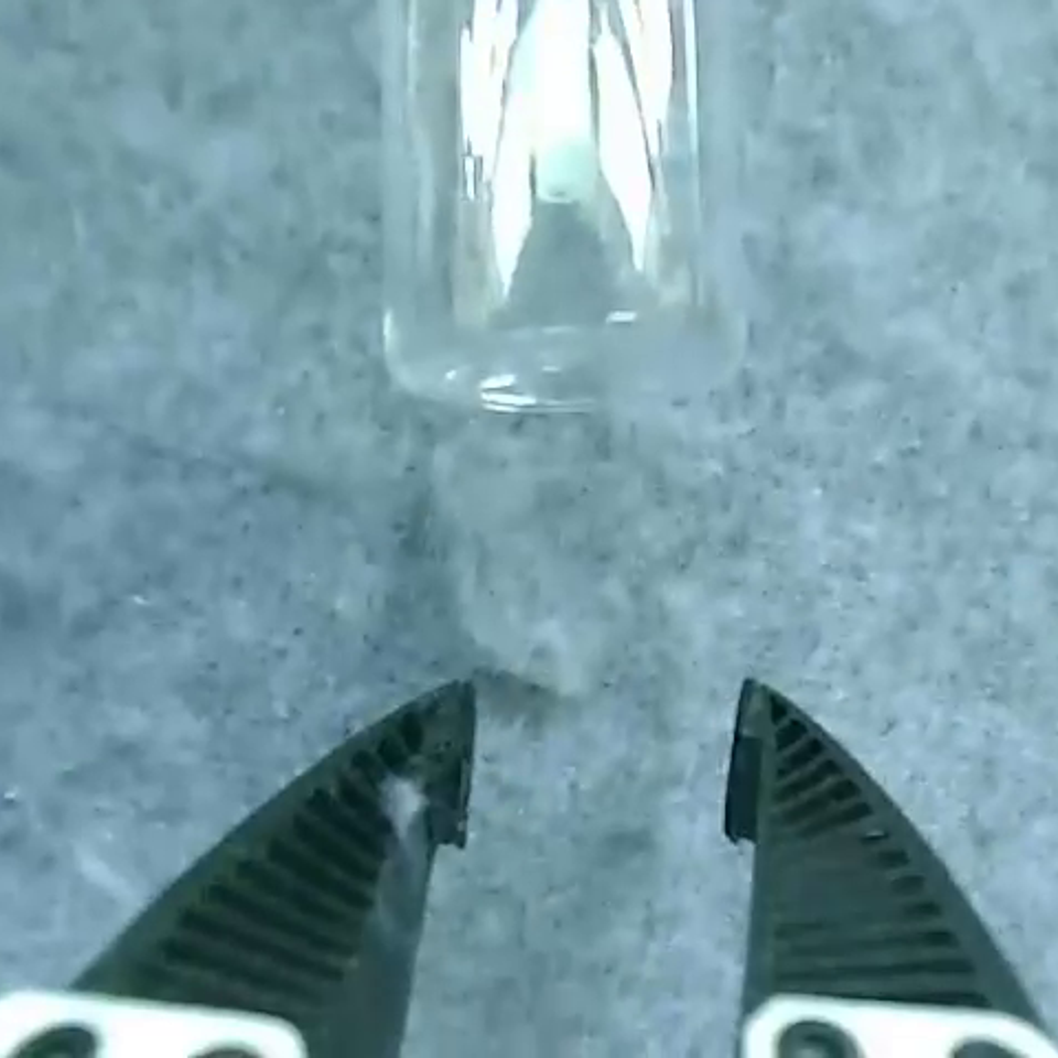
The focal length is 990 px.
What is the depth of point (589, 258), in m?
0.13
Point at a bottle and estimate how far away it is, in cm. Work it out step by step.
Position in the image: (563, 153)
Edge pixels: (384, 206), (730, 206)
Apparent span = 730 - 384 = 346 px
Actual span ≈ 4.8 cm
Distance from the camera = focal length · actual span / apparent span = 990 · 4.8 / 346 = 13.7 cm
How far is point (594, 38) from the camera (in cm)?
13.4
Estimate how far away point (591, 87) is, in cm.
13.1
